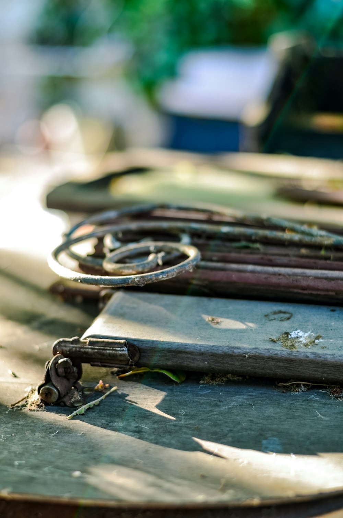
In camera coordinates, the metal clamp at (72, 366) has a depth of 488 millimeters.
Edge to edge, the metal clamp at (72, 366) spans 42 millimeters.
The dried leaf fragment at (90, 404) sits 491 millimeters from the camera.
Seen from the camera, the plant debris on wood at (168, 373) lies at a depth of 507 millimeters.
In the real world, the longest dimension of the plant debris on wood at (168, 373) is about 45 millimeters.
